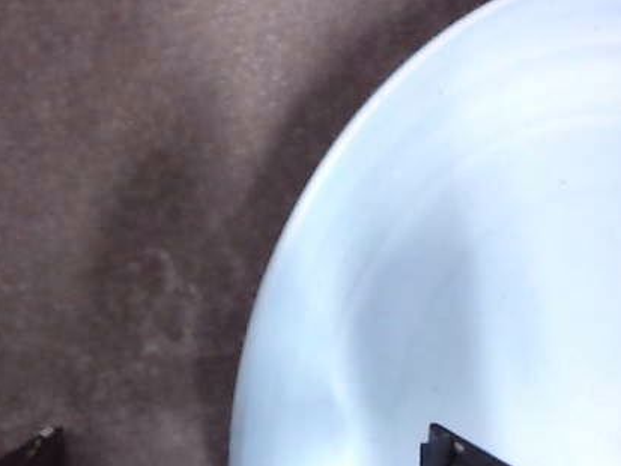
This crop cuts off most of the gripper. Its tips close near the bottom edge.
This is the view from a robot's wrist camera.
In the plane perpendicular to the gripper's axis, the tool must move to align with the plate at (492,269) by six centimetres to the right and three centimetres up.
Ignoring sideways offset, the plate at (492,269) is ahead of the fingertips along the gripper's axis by three centimetres.
